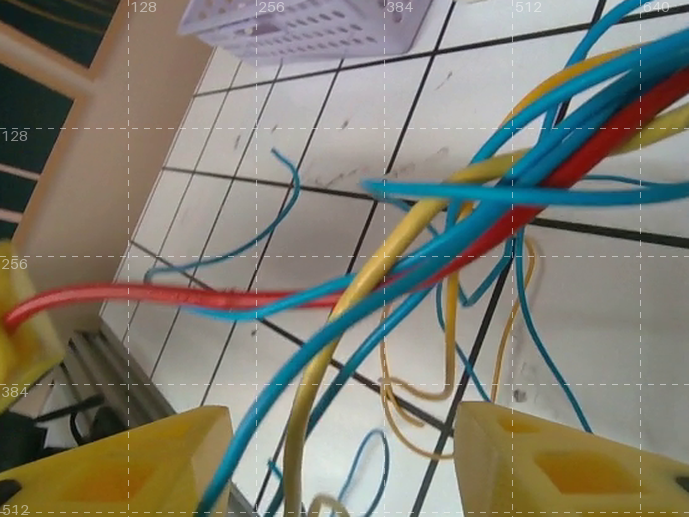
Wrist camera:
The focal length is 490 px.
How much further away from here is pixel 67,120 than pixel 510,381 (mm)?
399
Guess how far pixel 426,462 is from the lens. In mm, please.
220
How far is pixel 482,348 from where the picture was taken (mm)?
219
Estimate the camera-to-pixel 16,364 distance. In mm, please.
90
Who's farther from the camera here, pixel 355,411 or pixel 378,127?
pixel 378,127
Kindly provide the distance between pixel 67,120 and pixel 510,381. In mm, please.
619
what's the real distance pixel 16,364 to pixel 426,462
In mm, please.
178
